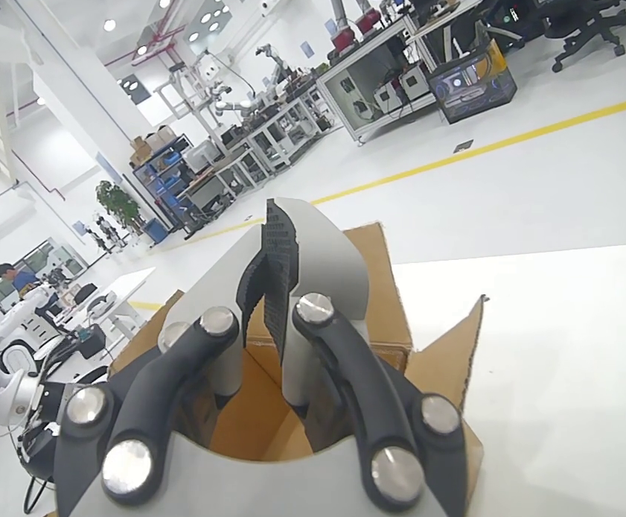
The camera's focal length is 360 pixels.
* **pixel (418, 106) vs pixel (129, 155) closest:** Pixel (418, 106)
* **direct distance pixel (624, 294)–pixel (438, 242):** 1.45 meters
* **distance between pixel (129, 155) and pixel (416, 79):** 5.05 meters
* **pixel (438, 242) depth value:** 1.86 meters
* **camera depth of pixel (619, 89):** 1.92 meters
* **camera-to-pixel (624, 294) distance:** 0.44 meters
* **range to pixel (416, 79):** 3.33 meters
